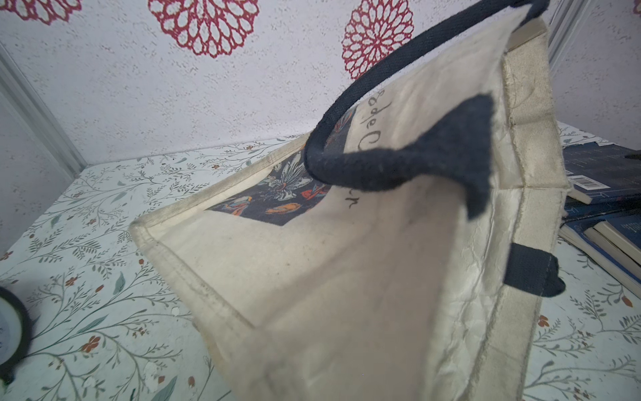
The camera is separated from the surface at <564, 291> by 23.8 centimeters.
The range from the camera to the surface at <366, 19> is 47.7 centimeters.
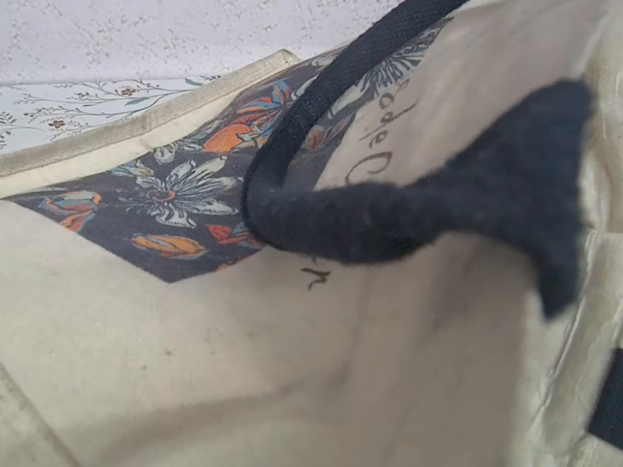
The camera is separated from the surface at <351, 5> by 57.1 centimeters.
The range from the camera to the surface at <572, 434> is 24.3 centimeters.
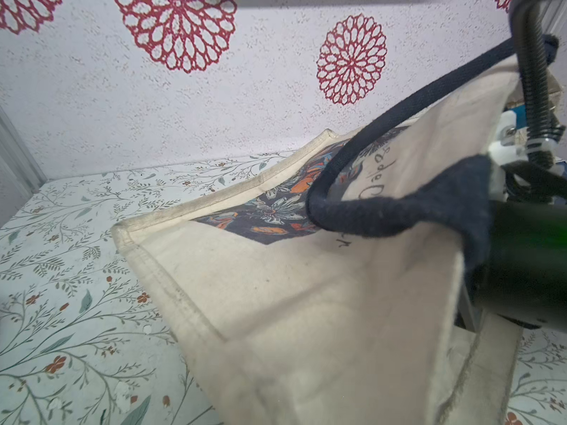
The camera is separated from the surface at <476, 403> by 19.5 centimeters.
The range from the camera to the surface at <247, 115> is 55.6 centimeters.
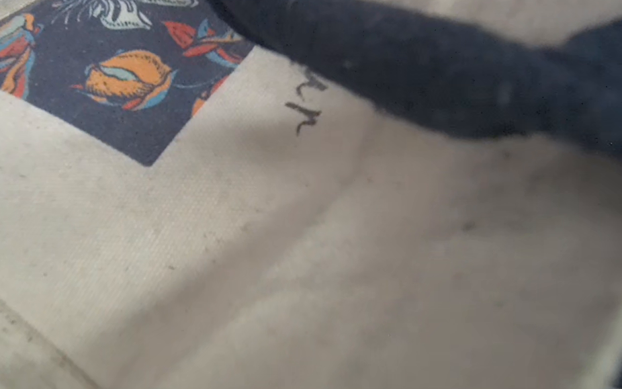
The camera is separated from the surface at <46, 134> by 11.6 centimeters.
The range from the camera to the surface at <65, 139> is 11.6 centimeters.
